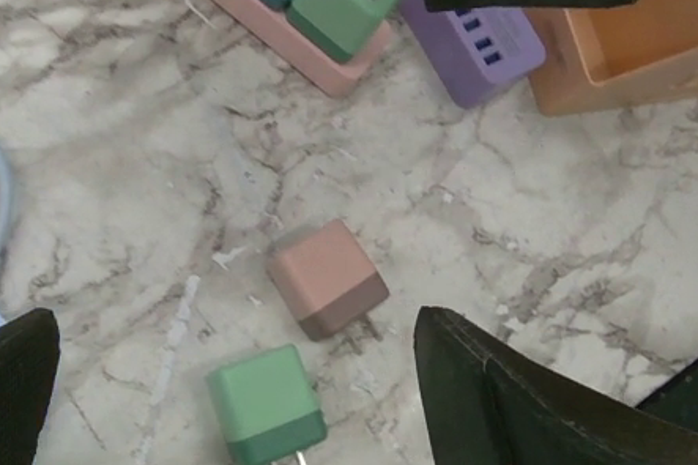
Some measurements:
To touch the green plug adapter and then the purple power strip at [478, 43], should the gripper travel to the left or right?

Right

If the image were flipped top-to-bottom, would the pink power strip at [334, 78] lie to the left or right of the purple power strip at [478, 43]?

Left

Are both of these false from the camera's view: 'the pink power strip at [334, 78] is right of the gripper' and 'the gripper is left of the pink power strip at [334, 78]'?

No

